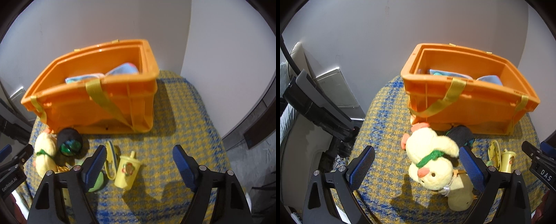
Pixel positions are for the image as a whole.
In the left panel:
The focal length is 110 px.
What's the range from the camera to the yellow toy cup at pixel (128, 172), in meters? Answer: 0.157 meters.
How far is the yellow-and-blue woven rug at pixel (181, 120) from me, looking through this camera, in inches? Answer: 9.8 inches.
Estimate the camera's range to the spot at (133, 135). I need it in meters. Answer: 0.231 meters.
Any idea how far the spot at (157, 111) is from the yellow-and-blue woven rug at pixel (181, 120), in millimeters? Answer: 65 millimeters.
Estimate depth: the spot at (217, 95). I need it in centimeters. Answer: 23.4 centimeters.
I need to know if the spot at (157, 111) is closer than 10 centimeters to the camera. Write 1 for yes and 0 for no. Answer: 0
